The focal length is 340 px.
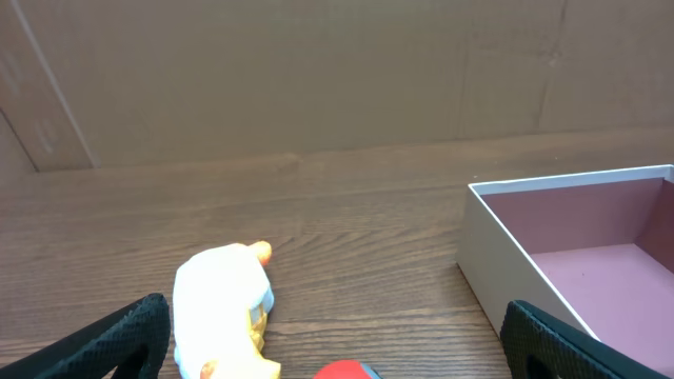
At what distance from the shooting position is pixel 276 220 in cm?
43.7

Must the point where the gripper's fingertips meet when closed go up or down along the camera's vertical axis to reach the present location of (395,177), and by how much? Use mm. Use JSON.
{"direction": "up", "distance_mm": 54}

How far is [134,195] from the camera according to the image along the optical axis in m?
0.523

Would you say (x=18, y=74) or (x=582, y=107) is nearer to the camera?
(x=18, y=74)

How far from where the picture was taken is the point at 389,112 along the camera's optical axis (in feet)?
1.926

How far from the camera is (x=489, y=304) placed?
281 millimetres

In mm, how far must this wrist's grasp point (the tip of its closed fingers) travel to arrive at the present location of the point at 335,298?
233

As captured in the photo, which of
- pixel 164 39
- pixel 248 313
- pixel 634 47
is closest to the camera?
pixel 248 313

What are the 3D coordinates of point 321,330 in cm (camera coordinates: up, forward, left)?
(-11.8, 29.0, 1.5)

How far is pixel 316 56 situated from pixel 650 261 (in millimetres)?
484

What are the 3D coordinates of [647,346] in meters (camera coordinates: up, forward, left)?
(-0.117, 0.254, -0.230)

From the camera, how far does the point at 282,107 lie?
1.884 ft

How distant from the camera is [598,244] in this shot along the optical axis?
34.5cm

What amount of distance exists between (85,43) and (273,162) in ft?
1.078

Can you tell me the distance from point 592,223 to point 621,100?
415 millimetres

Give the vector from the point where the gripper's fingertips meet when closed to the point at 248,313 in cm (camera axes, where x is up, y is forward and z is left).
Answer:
(-5.4, 15.0, 6.5)

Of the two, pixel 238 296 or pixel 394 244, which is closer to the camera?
pixel 238 296

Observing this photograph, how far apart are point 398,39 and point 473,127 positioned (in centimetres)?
20.8

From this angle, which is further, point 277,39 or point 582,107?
point 582,107

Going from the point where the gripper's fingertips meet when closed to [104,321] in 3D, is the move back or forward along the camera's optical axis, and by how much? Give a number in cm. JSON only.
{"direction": "back", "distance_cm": 2.2}

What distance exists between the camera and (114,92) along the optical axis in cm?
54.6

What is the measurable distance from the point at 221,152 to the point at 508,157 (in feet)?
1.592

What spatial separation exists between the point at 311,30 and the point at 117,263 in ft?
1.340

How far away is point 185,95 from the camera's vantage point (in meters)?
0.555

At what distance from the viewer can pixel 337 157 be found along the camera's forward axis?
23.35 inches

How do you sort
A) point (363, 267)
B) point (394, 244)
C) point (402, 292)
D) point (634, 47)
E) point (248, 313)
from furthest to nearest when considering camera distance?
point (634, 47) → point (394, 244) → point (363, 267) → point (402, 292) → point (248, 313)

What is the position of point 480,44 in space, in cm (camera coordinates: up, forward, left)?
(23.2, 53.9, -22.5)
